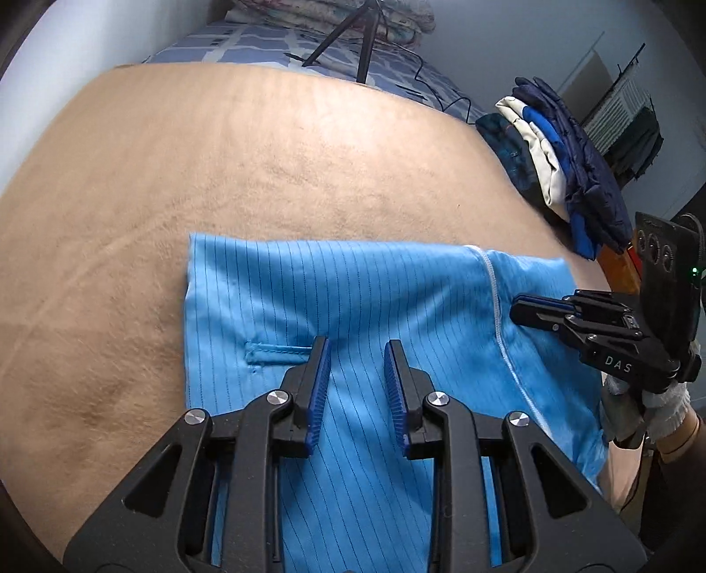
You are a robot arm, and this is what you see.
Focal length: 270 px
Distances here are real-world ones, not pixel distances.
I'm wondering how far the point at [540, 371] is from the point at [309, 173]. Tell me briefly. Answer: Somewhere around 229 mm.
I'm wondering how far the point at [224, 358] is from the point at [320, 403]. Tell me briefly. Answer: Somewhere around 45 mm.
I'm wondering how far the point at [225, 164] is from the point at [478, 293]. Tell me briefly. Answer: Somewhere around 195 mm.
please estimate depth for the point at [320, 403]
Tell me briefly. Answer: Around 86 mm.
